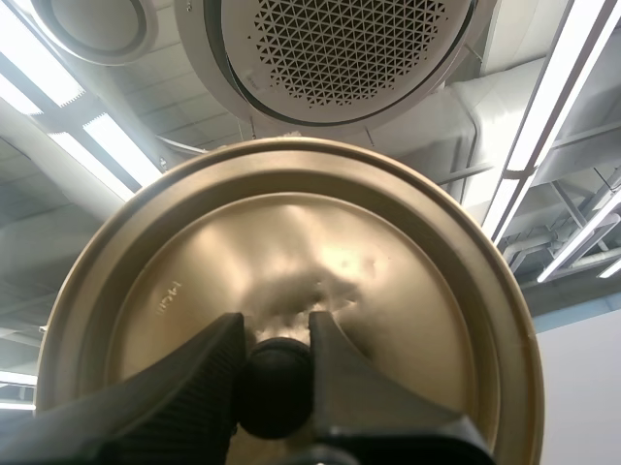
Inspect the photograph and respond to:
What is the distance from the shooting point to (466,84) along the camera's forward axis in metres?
1.984

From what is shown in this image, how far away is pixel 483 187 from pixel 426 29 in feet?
4.164

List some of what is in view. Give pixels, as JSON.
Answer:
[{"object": "gold lid", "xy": [389, 252]}]

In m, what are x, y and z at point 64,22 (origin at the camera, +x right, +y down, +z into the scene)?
(-0.700, -0.579, 1.034)

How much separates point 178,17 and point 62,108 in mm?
510

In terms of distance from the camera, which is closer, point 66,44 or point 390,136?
point 66,44

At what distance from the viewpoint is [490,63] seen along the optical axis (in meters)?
1.881

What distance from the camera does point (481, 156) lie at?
80.41 inches

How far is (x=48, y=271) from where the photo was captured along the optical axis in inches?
91.28

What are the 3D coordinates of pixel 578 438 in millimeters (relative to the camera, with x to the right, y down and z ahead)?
(333, 264, 476)

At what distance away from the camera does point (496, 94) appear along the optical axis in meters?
1.922

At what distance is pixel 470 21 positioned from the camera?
1.197m

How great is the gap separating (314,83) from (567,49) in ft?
3.060

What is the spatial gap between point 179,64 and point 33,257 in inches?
58.56

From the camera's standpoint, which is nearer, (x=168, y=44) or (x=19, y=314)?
(x=168, y=44)

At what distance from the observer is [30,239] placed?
2404 millimetres

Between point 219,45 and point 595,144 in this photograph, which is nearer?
point 219,45

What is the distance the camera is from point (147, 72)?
207.2 cm
